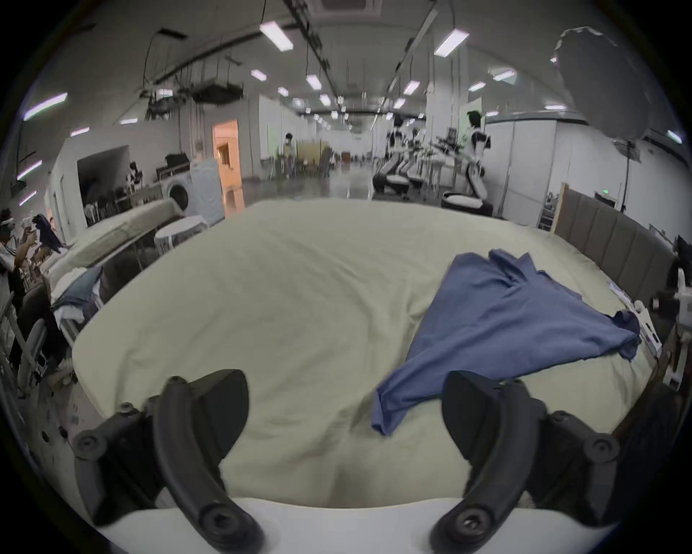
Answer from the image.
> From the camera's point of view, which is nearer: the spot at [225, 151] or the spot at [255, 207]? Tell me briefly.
The spot at [255, 207], I think.
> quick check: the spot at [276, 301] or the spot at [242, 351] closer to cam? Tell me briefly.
The spot at [242, 351] is in front.
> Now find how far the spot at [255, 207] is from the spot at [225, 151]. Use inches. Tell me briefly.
290.6 inches or so.
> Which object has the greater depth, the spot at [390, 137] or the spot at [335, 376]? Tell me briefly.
The spot at [390, 137] lies farther out.
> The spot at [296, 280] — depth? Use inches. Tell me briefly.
Estimated at 15.3 inches.
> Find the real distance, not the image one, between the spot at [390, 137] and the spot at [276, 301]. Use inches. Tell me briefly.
Around 157.4 inches.
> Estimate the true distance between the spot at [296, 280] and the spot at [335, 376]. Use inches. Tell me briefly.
I get 8.6 inches.
